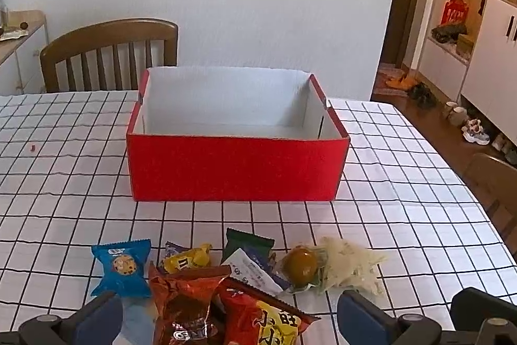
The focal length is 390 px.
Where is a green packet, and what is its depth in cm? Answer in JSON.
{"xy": [235, 239], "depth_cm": 42.5}
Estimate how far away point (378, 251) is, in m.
0.446
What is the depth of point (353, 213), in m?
0.527
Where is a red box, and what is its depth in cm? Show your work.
Pixel: (238, 152)
Opposite edges: (126, 133), (347, 133)
Size in pixels = 347 - 126 = 221 px
Real size ≈ 28.1 cm
Depth = focal length × real size / size in pixels = 390 × 28.1 / 221 = 49.6 cm
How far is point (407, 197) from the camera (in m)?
0.564
